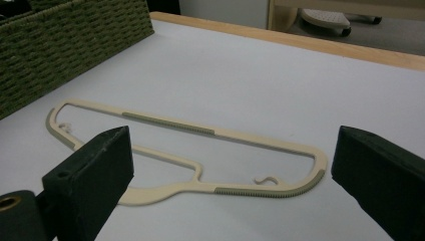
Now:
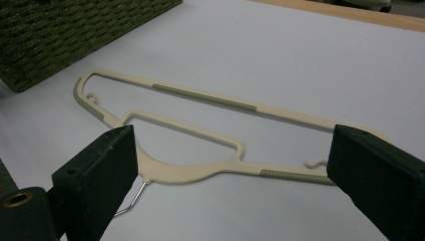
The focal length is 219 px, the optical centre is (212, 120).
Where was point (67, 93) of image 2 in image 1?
[39, 124]
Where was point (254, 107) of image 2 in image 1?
[212, 131]
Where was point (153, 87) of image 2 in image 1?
[123, 115]
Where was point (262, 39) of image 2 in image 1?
[224, 67]
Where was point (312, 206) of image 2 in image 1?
[257, 217]
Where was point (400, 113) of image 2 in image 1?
[335, 131]
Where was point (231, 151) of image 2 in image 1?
[190, 172]
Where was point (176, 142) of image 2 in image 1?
[142, 166]
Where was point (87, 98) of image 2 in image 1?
[59, 128]
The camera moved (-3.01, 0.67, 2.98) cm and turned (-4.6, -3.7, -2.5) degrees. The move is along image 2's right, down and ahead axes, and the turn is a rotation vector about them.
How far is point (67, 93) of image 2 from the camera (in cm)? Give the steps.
Match in image 1: (39, 124)
Lens distortion: small
Without the rotation = (39, 124) rotated by (4.6, 3.7, 2.5) degrees = (61, 100)
Shift in y = 100 - 93 = 7 px, too small to triangulate
Depth: about 32.3 cm
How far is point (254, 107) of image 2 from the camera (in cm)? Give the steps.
Match in image 1: (212, 131)
Lens distortion: small
Without the rotation = (212, 131) rotated by (4.6, 3.7, 2.5) degrees = (226, 114)
Shift in x = 226 - 254 = -28 px
Pixels from centre = 226 - 212 = 14 px
Depth = (focal length * move right - pixels from centre * move ahead) / shift = (219 * (-3.01) - 14 * 2.98) / (-28) = (-659.19 - 41.72) / (-28) = -700.91 / (-28) = 25.0 cm
